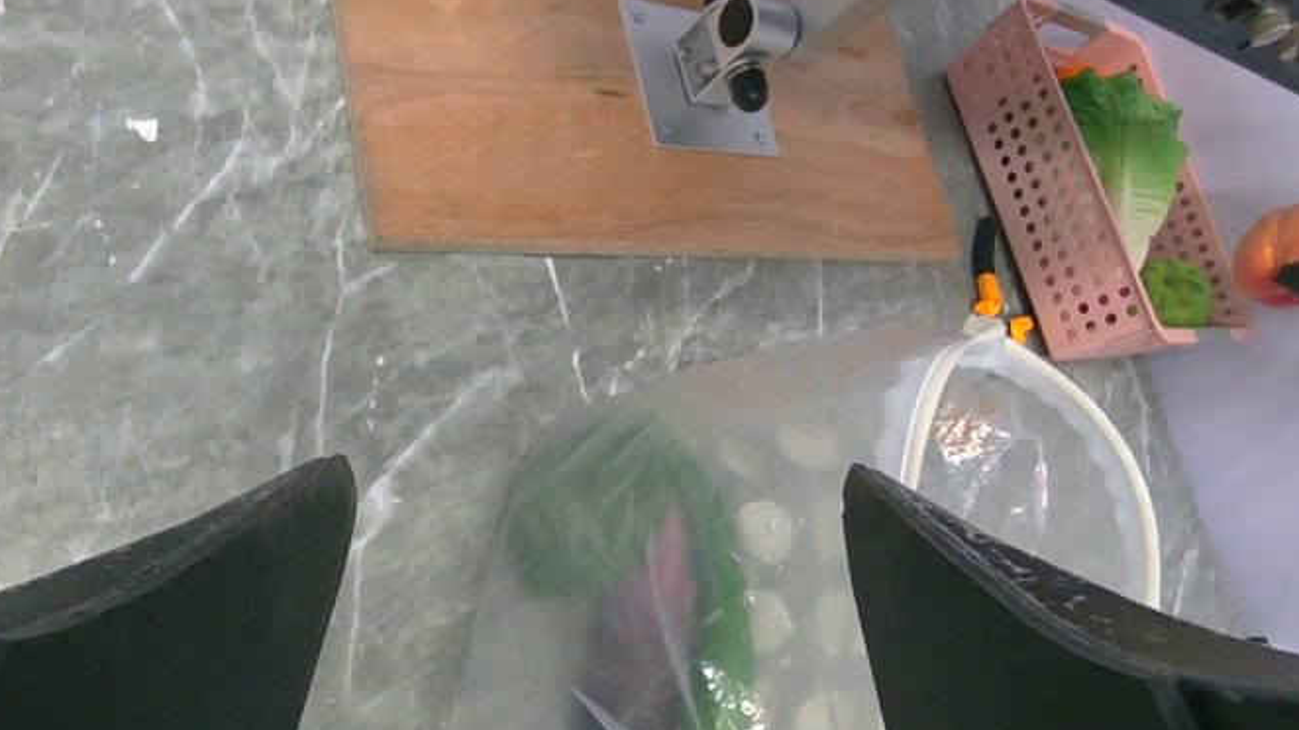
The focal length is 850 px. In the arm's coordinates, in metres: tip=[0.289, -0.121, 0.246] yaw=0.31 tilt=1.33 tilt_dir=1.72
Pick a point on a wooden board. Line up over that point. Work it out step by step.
Wooden board: at (509, 159)
Spot straight below the gripper: (298, 617)
Error right in the image ≈ 0.063 m
Error up in the image ≈ 0.231 m
Image right, in the arm's axes = (cos(yaw), sin(yaw)) = (cos(0.31), sin(0.31)) = (0.952, 0.305)
Image up, in the arm's axes = (-sin(yaw), cos(yaw)) = (-0.305, 0.952)
Move = error right * image right + error up * image up = 0.063 * (0.952, 0.305) + 0.231 * (-0.305, 0.952) = (-0.010, 0.239) m
Goal = tip + move = (0.289, -0.121) + (-0.010, 0.239) = (0.279, 0.118) m
Length of the move = sqrt((-0.010)^2 + 0.239^2) = 0.239 m
Lined up to begin with (within 0.02 m)? 0.239 >= 0.02, so no
